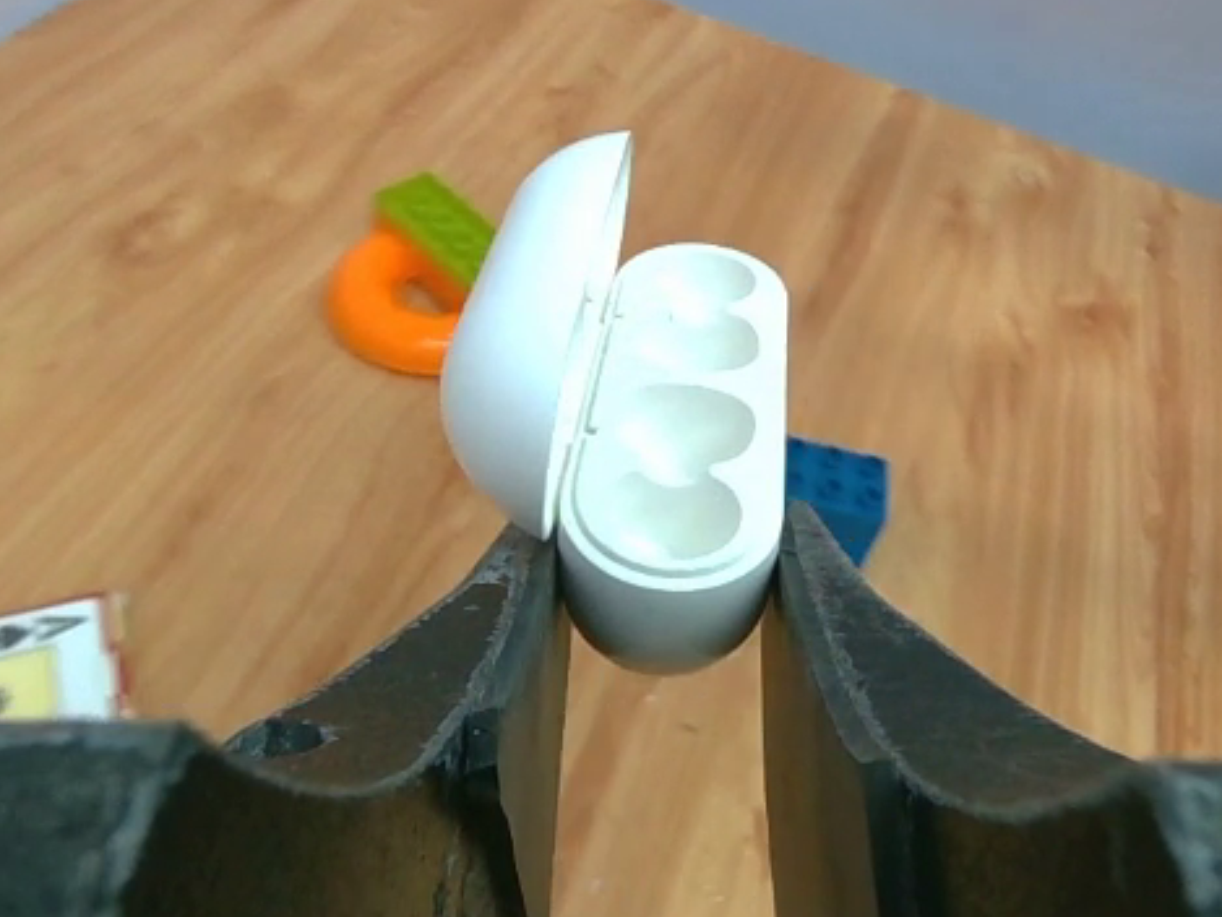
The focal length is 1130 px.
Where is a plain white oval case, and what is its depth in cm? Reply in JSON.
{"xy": [611, 381], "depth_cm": 12.6}
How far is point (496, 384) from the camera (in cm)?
11.1
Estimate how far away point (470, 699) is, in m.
0.08
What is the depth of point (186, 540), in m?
0.42
